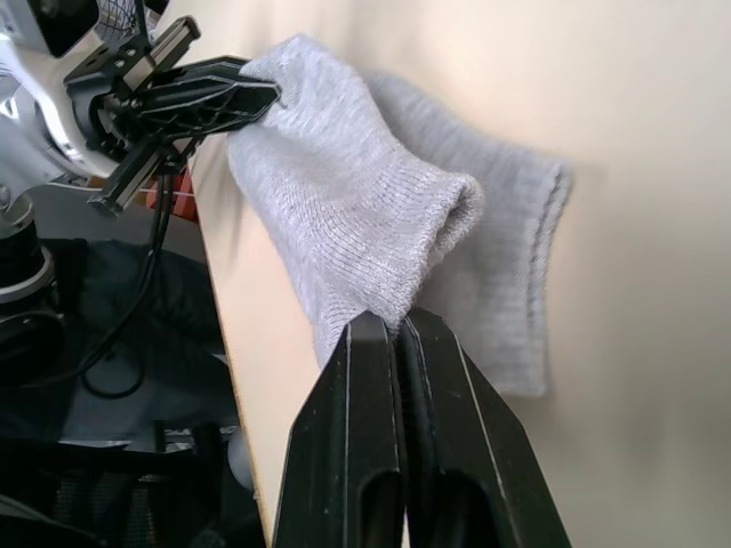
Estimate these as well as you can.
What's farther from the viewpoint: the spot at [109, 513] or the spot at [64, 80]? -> It's the spot at [109, 513].
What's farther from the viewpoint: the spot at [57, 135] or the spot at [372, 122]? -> It's the spot at [57, 135].
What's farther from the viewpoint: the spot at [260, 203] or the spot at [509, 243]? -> It's the spot at [260, 203].
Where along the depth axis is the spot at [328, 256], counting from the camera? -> Depth: 0.113 m.
